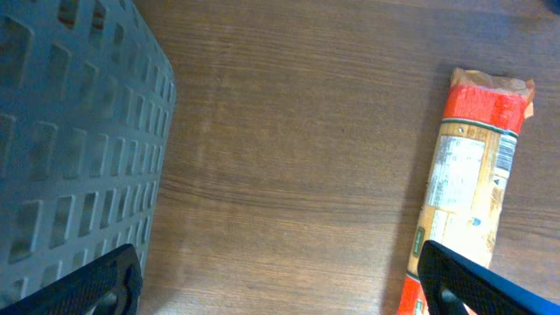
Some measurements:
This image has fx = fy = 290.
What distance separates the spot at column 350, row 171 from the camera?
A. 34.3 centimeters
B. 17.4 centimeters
A. 34.3 centimeters
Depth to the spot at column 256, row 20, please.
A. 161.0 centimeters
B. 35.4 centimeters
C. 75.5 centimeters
B. 35.4 centimeters
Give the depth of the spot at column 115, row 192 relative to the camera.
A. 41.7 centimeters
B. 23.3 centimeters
B. 23.3 centimeters
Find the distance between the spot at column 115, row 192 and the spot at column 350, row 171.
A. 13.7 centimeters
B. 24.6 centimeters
B. 24.6 centimeters
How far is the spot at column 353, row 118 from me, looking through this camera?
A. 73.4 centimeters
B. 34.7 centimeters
B. 34.7 centimeters
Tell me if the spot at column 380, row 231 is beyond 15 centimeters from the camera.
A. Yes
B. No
A. Yes
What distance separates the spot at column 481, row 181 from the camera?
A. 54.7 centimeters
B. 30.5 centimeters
B. 30.5 centimeters
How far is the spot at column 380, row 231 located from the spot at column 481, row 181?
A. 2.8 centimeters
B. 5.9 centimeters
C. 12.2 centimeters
C. 12.2 centimeters
